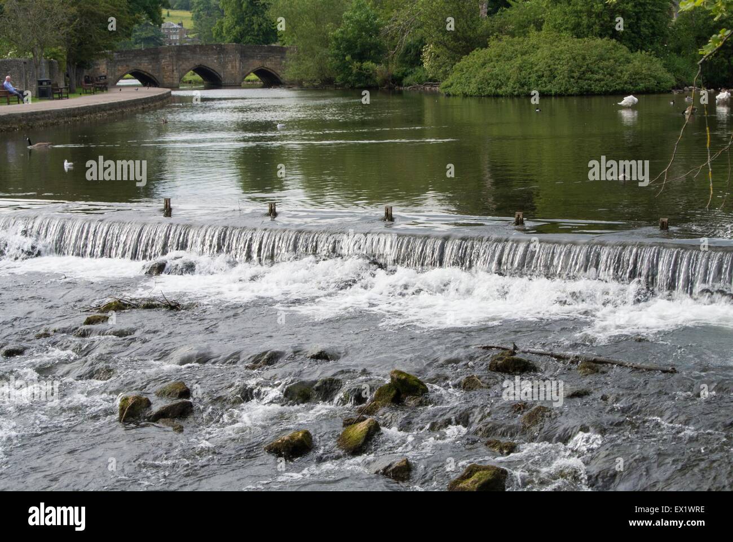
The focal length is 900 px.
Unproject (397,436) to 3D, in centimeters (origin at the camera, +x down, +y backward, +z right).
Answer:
(192, -1050, 36)

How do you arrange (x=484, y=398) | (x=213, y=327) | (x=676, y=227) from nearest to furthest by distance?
(x=484, y=398) < (x=213, y=327) < (x=676, y=227)

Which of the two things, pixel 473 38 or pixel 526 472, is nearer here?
pixel 526 472

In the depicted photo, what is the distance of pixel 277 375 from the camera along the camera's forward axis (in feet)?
41.2

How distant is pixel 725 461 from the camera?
9500 millimetres

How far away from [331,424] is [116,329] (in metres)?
5.33

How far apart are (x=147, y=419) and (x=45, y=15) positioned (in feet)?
156

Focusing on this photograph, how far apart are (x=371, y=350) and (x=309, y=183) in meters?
12.1

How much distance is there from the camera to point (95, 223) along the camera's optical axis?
2031cm

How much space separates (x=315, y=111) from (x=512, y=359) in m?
41.6

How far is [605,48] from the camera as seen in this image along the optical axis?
58.2 metres

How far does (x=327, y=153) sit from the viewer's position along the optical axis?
3081cm

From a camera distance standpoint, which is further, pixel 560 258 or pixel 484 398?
pixel 560 258

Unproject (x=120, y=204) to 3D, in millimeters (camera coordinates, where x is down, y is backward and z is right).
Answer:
(-1674, -22766, -6218)

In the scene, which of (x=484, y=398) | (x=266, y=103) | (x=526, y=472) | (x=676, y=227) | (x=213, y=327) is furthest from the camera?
(x=266, y=103)

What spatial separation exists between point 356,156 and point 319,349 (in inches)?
681

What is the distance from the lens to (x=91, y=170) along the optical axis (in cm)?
2858

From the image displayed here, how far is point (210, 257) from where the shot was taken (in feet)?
61.5

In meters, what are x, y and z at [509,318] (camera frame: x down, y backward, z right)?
(0.77, -14.66, 2.32)

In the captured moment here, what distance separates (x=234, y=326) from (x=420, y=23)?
2281 inches

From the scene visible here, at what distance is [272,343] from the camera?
45.4ft

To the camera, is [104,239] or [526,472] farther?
[104,239]

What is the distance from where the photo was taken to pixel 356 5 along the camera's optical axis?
79.8 meters
